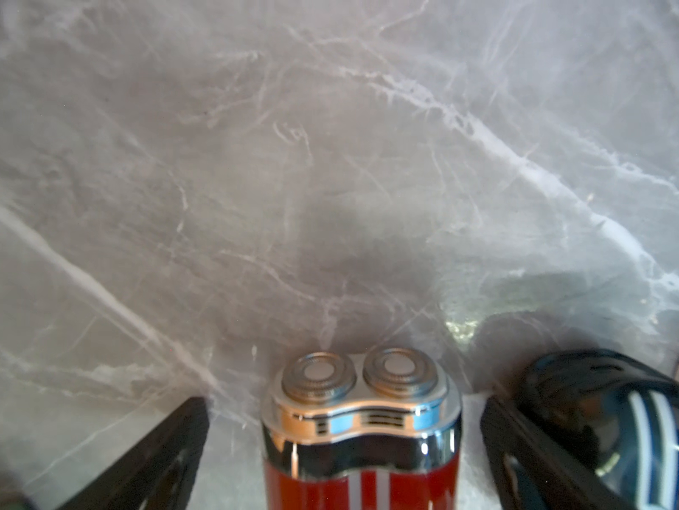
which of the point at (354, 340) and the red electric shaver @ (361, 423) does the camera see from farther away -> point at (354, 340)
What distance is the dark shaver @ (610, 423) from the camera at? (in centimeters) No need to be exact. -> 7
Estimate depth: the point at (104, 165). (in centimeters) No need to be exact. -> 9
